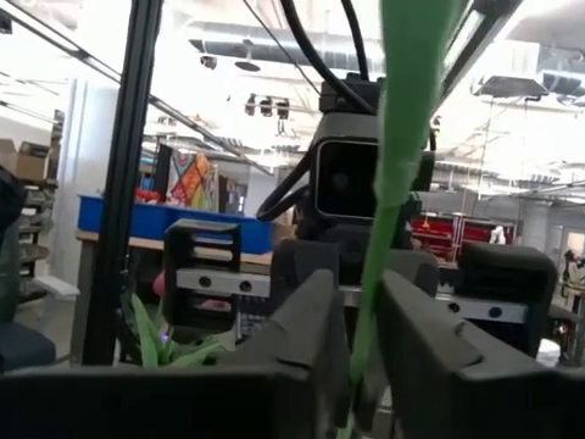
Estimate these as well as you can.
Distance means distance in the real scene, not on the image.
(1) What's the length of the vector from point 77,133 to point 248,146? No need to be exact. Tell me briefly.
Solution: Straight line: 6 feet.
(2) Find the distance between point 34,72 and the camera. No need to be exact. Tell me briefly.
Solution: It's 13 feet away.
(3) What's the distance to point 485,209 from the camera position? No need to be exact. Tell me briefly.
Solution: Maybe 15 feet.
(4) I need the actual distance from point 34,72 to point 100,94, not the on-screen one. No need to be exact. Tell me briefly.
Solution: Roughly 2 feet.
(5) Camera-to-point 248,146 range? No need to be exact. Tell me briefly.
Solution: Roughly 16 feet.
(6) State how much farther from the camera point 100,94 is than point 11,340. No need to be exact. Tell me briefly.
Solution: 7 feet.
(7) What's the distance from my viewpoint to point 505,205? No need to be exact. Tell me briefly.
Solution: The depth is 15 feet.
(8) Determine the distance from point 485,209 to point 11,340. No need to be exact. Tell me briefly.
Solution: Close to 15 feet.
